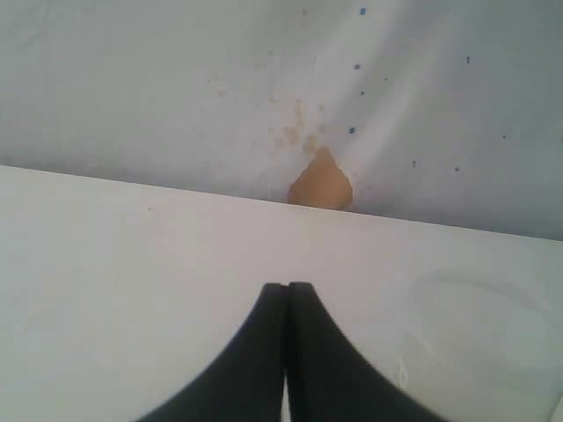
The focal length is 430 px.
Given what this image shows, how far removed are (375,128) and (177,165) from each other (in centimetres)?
29.0

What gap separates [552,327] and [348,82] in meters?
0.367

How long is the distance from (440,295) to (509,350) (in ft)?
0.278

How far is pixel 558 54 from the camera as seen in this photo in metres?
0.549

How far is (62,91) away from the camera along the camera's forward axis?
58.4cm

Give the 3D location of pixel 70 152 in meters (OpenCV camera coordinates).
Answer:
(-0.302, -0.057, 0.630)

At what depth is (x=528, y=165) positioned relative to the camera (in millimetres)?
628

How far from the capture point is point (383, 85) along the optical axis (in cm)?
57.4

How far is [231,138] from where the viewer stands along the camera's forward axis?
0.612 m

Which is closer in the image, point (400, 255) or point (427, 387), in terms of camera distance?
point (427, 387)

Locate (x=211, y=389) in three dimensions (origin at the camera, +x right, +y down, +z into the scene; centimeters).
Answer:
(-1.1, 3.1, 6.8)

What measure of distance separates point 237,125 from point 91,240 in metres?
0.240

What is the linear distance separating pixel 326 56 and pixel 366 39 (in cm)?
5.3

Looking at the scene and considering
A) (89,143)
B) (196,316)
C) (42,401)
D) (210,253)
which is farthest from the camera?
(89,143)

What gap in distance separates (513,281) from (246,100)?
0.406 m

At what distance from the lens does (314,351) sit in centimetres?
8.1

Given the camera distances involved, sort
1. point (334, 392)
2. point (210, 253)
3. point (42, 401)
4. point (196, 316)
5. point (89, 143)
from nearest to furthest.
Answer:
point (334, 392)
point (42, 401)
point (196, 316)
point (210, 253)
point (89, 143)

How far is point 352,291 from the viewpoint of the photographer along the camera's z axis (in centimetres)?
47.4

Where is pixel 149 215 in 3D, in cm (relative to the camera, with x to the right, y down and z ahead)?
(-16.6, 3.1, 55.2)

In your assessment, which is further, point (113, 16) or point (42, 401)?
point (113, 16)

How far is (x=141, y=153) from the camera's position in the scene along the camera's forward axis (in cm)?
62.8

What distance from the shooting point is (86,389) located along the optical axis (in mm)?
330

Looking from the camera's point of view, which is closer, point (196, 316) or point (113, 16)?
point (196, 316)
